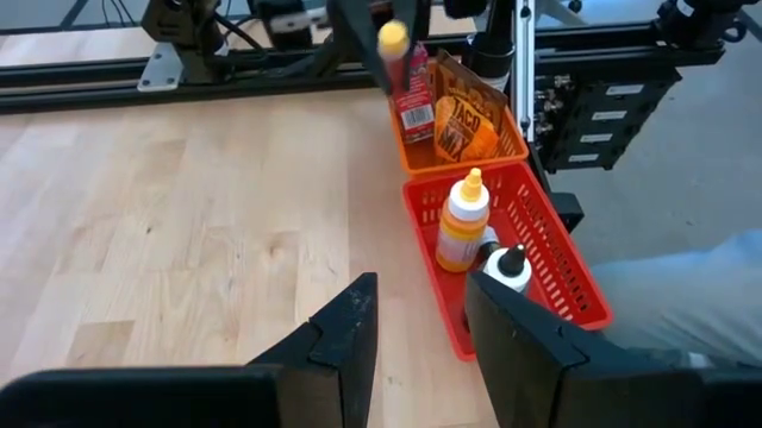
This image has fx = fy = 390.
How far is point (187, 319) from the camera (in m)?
0.33
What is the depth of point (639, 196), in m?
1.36
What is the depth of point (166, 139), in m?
0.45
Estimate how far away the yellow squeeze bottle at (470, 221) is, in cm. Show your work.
Actual size ≈ 3.4 cm
Edges: (441, 216), (488, 224)
Apparent size = sqrt((488 - 441)^2 + (224 - 216)^2) = 48 px
Distance = focal length * actual size / apparent size = 390 * 3.4 / 48 = 27.6 cm
